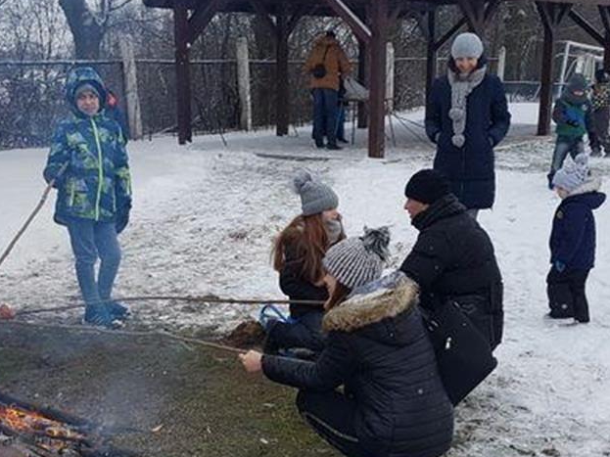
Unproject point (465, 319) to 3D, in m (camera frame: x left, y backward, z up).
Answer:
(-0.72, -4.03, -0.41)

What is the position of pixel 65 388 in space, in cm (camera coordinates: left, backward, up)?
(140, -512, -93)

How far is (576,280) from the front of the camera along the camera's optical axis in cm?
638

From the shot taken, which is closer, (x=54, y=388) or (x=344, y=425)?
(x=344, y=425)

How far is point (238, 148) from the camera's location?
1521 cm

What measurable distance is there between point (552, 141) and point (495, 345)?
13338 millimetres

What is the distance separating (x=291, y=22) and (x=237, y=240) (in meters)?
9.46

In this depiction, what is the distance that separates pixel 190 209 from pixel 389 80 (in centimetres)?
1225

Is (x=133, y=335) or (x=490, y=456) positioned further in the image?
(x=133, y=335)

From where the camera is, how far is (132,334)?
239 inches

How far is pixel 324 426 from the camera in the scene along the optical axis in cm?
390

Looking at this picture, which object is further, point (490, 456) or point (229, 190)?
point (229, 190)

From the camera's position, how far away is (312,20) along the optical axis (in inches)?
934

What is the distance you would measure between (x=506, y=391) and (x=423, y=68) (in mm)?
22202

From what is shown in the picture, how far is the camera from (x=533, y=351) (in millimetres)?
5873

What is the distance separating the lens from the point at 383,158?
13.2 meters

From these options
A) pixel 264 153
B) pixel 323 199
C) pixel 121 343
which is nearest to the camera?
pixel 323 199

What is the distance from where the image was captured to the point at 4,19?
64.1 ft

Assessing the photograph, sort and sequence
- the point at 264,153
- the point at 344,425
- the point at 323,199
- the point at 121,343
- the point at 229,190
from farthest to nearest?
the point at 264,153, the point at 229,190, the point at 121,343, the point at 323,199, the point at 344,425

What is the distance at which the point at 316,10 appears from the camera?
17.3 metres

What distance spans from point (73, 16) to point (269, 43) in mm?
4582

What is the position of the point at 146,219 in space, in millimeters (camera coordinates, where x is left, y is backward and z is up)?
(1759, -9786, 96)

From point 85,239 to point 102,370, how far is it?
1026 mm
